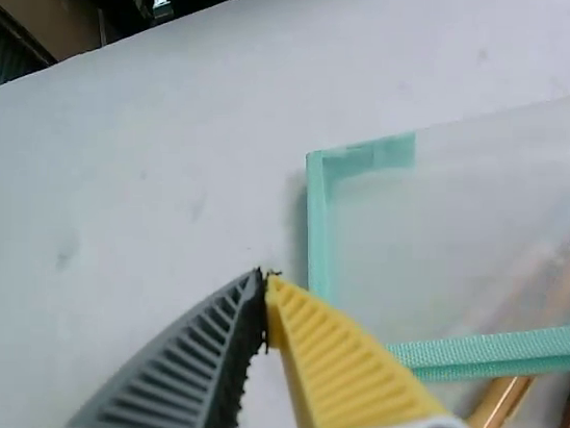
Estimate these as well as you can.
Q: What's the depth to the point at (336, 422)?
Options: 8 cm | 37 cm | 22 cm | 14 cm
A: 8 cm
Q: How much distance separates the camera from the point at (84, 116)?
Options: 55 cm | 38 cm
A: 38 cm
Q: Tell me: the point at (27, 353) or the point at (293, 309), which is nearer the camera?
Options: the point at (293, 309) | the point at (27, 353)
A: the point at (293, 309)
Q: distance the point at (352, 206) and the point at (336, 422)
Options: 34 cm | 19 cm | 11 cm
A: 19 cm
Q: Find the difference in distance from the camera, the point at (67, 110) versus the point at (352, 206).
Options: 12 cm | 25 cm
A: 12 cm
